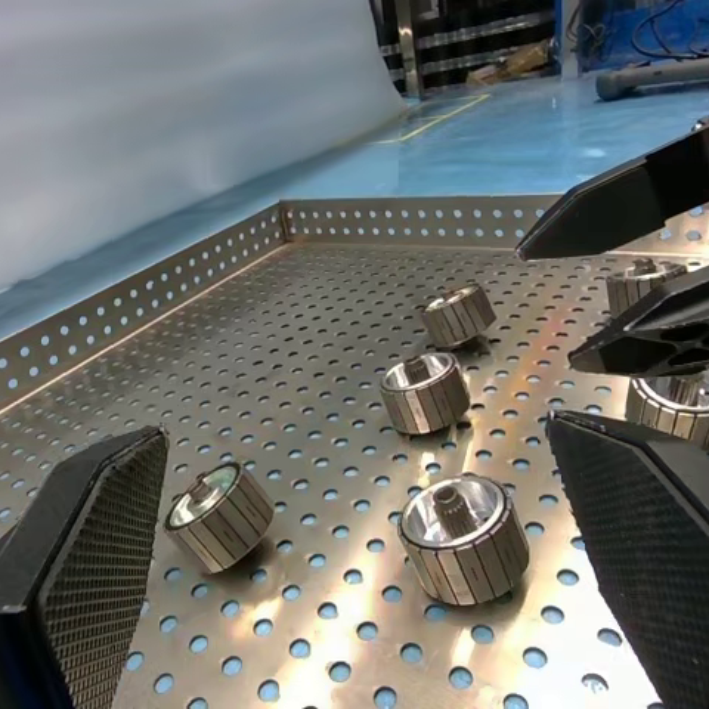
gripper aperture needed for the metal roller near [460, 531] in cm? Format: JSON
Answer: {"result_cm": 3.6}
